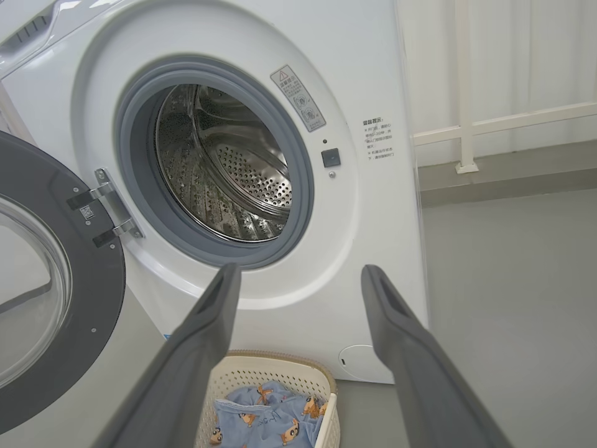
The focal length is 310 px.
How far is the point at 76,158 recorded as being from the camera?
0.47 metres

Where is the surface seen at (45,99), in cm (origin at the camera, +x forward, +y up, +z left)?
(43.1, 18.7, 38.0)

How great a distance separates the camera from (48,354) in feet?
1.44

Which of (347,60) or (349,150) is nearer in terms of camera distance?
(347,60)

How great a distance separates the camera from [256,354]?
0.56 metres

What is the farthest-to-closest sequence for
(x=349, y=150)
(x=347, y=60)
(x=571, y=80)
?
(x=571, y=80), (x=349, y=150), (x=347, y=60)

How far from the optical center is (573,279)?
2.174 ft

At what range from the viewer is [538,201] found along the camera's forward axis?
0.96m

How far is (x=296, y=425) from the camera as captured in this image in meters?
0.47

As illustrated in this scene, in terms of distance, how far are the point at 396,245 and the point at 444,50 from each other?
818 millimetres

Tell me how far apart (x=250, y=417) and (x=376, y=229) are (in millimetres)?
388

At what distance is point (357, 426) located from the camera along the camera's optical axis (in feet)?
1.71

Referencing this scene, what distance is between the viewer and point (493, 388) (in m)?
0.51

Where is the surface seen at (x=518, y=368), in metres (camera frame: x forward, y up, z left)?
(0.530, -0.254, -0.389)

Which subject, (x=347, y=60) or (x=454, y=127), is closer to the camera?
(x=347, y=60)

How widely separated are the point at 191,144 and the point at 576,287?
0.92 meters

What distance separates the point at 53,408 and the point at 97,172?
671 mm

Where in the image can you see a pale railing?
(516, 117)
